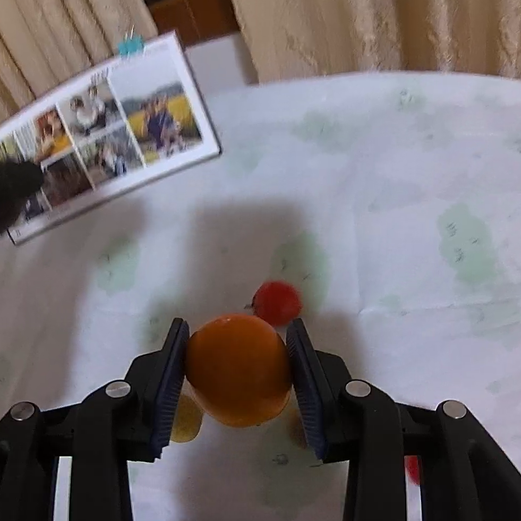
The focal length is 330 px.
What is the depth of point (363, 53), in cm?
43.4
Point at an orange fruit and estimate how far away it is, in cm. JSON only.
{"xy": [236, 369], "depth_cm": 9.4}
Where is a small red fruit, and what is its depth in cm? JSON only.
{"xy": [277, 300], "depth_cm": 17.8}
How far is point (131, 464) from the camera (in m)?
0.150
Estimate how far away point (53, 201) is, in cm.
33.6
